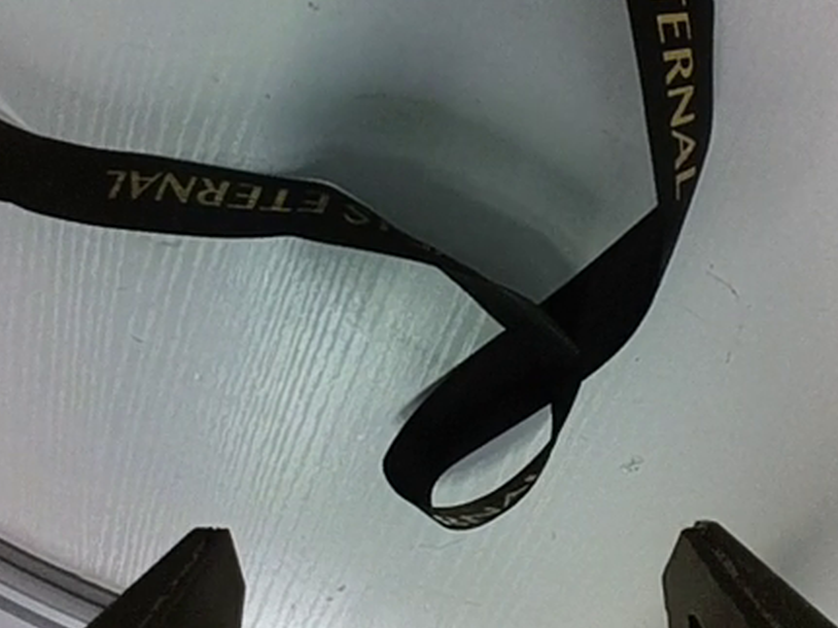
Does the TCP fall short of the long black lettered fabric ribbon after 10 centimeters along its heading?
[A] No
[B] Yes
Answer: A
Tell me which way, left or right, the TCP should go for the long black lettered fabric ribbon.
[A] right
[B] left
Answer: A
